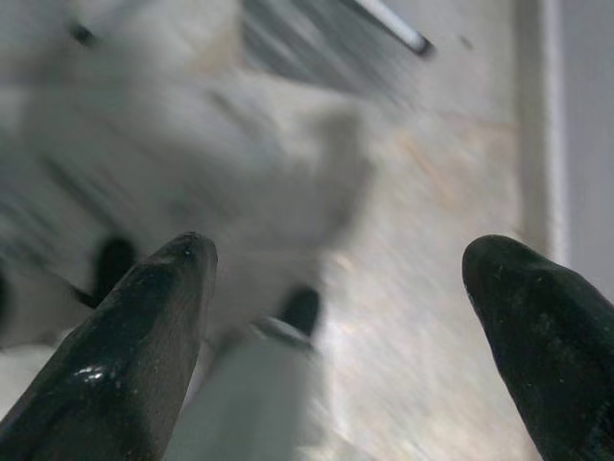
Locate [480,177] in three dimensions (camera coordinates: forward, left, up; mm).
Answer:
(658, -297, 82)

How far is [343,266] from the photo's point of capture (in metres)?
0.64

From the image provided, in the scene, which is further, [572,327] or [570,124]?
[570,124]

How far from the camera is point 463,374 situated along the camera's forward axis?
2.073 ft

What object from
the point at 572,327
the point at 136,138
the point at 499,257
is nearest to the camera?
the point at 572,327

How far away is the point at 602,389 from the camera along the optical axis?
56 millimetres

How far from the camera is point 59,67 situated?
0.81m

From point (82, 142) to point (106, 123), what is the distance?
0.228 ft

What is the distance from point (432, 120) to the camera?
66.5 centimetres

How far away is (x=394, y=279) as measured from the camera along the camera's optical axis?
2.105 feet

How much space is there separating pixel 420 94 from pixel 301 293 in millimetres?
396

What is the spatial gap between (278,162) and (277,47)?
0.20 meters

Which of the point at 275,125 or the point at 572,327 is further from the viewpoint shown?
the point at 275,125

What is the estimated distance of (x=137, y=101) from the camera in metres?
0.74

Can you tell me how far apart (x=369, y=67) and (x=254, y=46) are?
0.20m

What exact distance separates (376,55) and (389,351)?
0.50 m

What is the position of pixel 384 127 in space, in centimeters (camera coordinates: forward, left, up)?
(66.2, -13.4, 16.8)

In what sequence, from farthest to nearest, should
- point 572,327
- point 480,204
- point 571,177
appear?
point 480,204, point 571,177, point 572,327

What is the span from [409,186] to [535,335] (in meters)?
0.60

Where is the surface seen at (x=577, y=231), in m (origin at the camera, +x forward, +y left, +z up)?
(0.540, -0.381, -0.009)

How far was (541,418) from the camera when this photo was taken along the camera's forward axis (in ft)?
0.23

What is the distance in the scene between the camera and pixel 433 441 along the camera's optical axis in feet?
2.05
